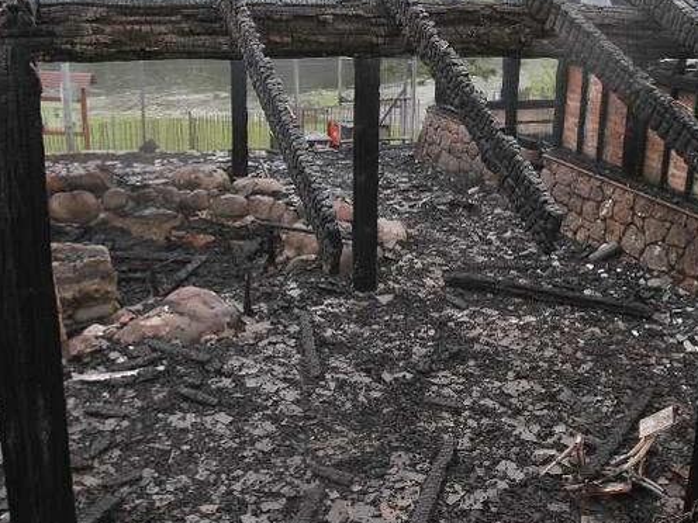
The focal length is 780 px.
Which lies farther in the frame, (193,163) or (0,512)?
(193,163)

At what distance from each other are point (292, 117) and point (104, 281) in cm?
664

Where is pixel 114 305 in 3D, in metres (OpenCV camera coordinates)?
(-2.76, 0.53, 9.83)

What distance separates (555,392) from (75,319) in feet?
18.2

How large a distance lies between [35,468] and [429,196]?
1171 centimetres

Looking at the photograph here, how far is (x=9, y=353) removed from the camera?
4.27m

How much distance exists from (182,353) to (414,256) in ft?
13.9

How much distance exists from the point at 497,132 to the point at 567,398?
16.5 feet

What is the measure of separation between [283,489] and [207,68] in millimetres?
30162

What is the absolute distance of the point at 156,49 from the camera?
14.2ft

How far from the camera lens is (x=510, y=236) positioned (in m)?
12.9

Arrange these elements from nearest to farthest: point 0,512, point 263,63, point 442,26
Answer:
1. point 263,63
2. point 442,26
3. point 0,512

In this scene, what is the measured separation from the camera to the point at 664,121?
4035 mm

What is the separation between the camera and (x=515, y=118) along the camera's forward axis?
16069 millimetres

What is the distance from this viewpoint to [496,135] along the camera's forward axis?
3.66 m

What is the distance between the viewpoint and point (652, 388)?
8.05 metres

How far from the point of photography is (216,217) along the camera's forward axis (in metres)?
13.3

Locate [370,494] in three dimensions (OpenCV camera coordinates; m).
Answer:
(0.19, 1.96, 6.63)

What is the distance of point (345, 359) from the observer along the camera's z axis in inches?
350

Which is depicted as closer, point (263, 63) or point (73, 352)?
point (263, 63)

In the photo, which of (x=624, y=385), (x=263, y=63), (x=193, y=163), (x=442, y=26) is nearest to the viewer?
(x=263, y=63)

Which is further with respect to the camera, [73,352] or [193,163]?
[193,163]

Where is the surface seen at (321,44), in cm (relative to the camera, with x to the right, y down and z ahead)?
(-16, -130, 471)
